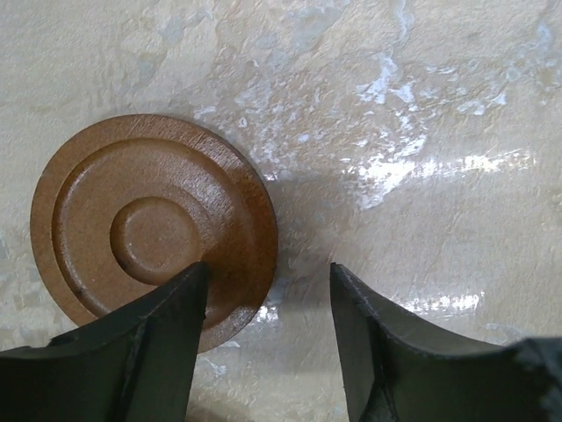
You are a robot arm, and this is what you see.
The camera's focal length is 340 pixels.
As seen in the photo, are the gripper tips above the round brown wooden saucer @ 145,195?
No.
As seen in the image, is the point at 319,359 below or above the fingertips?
Below.
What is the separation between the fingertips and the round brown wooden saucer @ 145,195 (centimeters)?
Roughly 6.1 cm.
